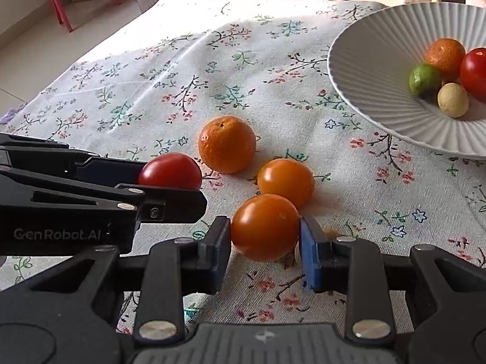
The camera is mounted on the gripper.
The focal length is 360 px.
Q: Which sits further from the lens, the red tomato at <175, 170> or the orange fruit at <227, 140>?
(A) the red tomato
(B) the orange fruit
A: (B) the orange fruit
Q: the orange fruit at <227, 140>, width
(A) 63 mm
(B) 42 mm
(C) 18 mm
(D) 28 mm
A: (B) 42 mm
